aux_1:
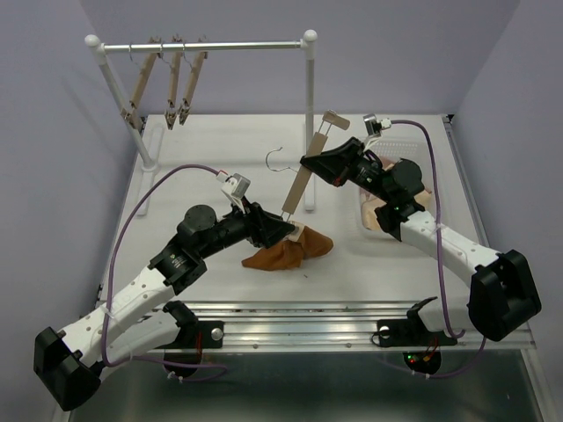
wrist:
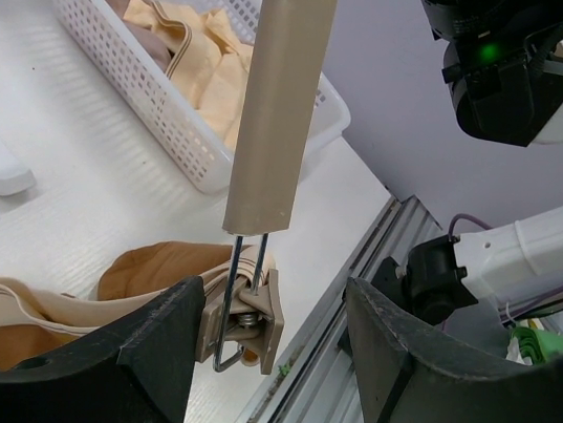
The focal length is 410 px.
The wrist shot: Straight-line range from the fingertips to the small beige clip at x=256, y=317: 19 millimeters.
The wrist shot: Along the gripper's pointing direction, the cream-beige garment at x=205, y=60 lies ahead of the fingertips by 408 millimeters.
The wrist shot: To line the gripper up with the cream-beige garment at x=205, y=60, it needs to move 99 millimeters to the left.
